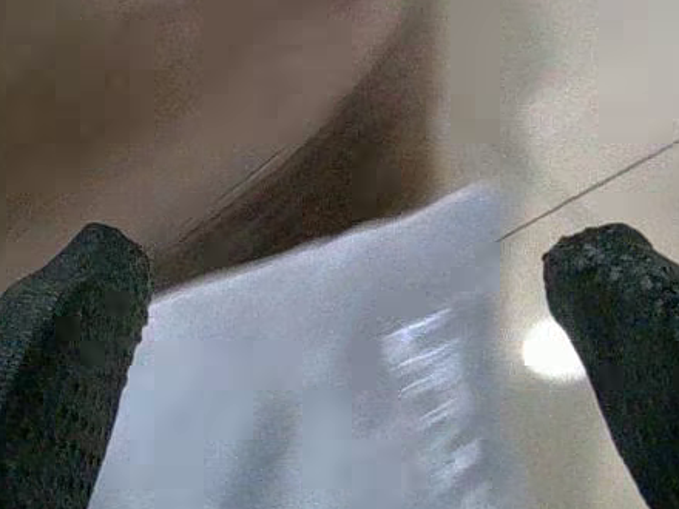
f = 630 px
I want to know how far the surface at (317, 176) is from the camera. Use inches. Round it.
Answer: 15 in.
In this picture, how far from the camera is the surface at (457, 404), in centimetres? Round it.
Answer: 29 cm.
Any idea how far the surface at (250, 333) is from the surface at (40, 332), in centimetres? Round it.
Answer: 22 cm.
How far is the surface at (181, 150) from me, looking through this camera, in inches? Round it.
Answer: 13 in.
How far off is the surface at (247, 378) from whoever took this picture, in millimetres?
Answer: 276 mm.
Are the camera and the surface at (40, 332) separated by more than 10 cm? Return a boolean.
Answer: False
